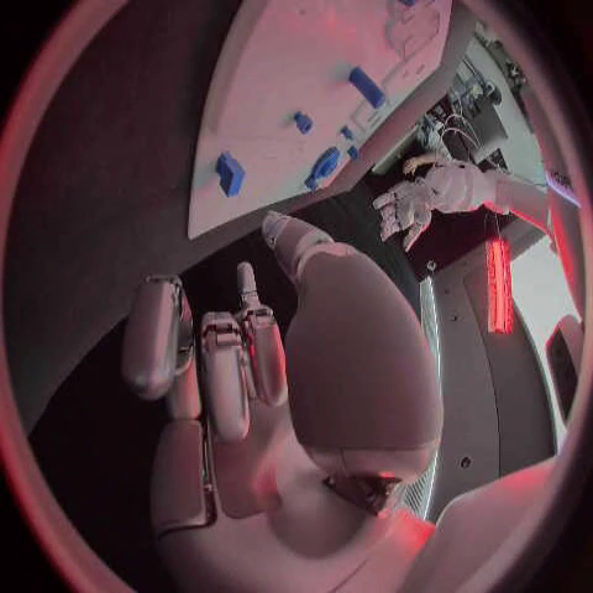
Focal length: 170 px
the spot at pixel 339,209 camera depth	1.483 m.
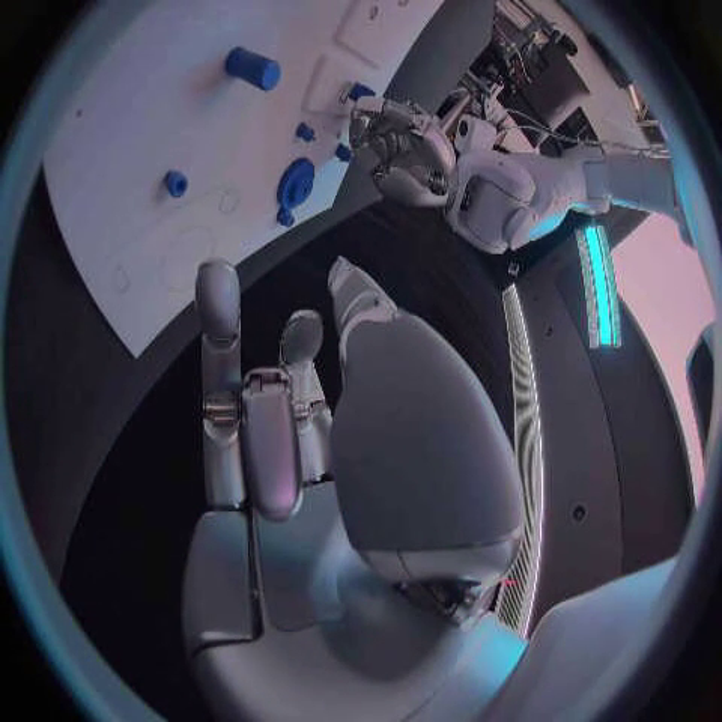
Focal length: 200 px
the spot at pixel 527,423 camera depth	1.162 m.
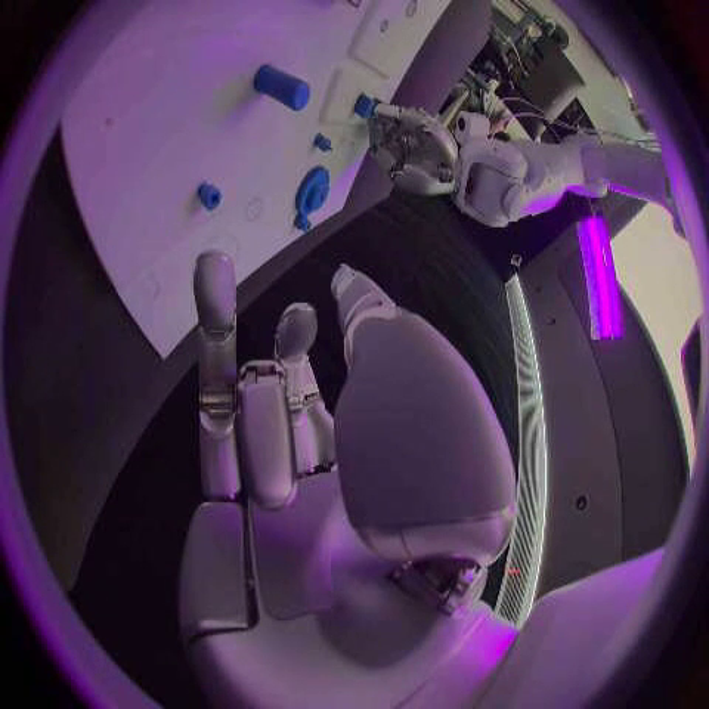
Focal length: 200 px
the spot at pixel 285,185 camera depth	0.190 m.
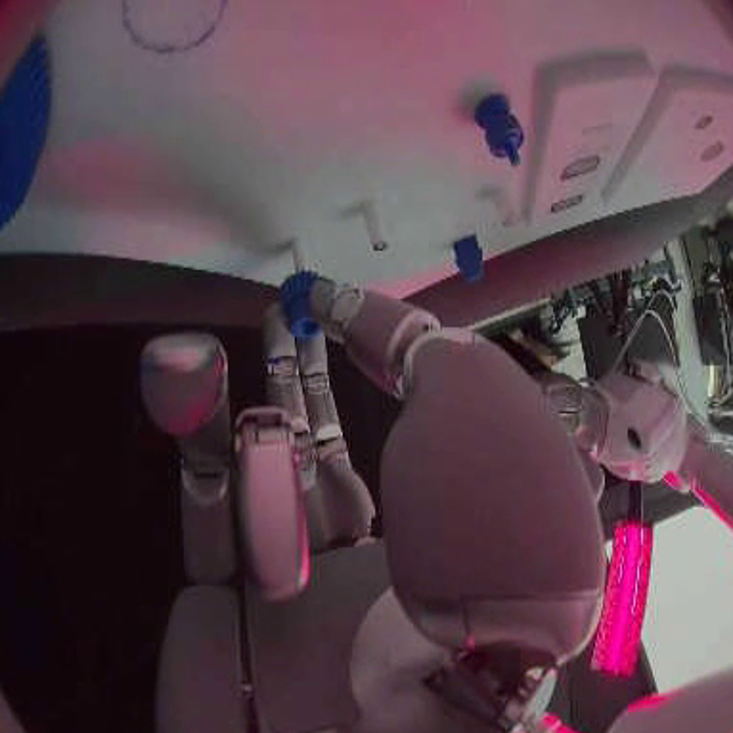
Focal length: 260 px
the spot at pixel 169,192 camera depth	0.069 m.
